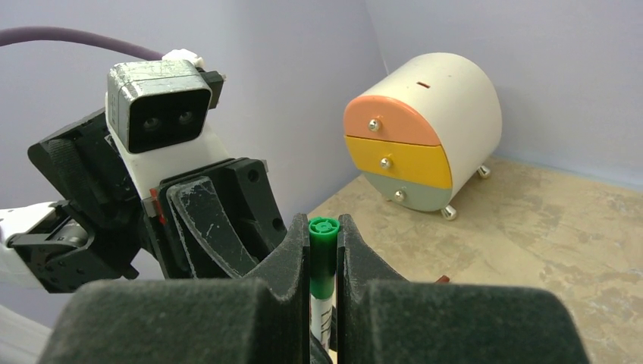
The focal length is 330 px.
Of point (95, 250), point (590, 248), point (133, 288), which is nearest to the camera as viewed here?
point (133, 288)

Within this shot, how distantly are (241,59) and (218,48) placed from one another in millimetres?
48

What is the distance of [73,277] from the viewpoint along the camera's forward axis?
25.4 centimetres

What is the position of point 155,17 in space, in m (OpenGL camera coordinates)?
(-0.309, 0.304, -0.580)

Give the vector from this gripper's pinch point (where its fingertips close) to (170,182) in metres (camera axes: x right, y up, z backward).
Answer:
(-0.082, 0.018, -0.024)

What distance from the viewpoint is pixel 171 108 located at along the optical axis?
6.37 inches

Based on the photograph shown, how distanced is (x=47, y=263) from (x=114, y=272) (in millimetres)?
50

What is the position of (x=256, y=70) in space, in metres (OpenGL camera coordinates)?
(-0.150, 0.245, -0.693)

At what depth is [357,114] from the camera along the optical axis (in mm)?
570

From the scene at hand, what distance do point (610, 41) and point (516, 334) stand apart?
22.65 inches

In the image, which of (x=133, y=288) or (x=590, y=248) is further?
(x=590, y=248)

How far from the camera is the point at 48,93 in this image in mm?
538

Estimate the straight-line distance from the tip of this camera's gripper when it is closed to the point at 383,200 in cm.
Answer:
58.6

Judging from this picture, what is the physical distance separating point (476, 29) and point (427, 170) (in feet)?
0.928

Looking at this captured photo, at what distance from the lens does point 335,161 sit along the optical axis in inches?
33.48

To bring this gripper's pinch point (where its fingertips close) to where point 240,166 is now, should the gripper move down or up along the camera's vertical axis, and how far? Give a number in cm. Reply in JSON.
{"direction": "up", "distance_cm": 2.7}

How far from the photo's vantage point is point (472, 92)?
519 millimetres

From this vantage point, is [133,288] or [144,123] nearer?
[133,288]

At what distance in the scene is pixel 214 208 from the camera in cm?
17.4

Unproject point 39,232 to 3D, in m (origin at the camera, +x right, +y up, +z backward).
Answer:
(-0.233, -0.037, -0.261)

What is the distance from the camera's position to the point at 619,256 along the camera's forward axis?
418 mm

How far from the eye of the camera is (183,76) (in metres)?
0.164

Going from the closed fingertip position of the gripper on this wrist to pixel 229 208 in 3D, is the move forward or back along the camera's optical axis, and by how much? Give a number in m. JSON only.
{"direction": "forward", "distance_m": 0.041}

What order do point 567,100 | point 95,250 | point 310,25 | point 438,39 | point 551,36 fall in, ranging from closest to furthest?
1. point 95,250
2. point 551,36
3. point 567,100
4. point 438,39
5. point 310,25

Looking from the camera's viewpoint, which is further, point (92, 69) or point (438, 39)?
point (438, 39)

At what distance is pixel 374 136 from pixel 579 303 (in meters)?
0.367

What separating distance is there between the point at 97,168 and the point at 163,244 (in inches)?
3.15
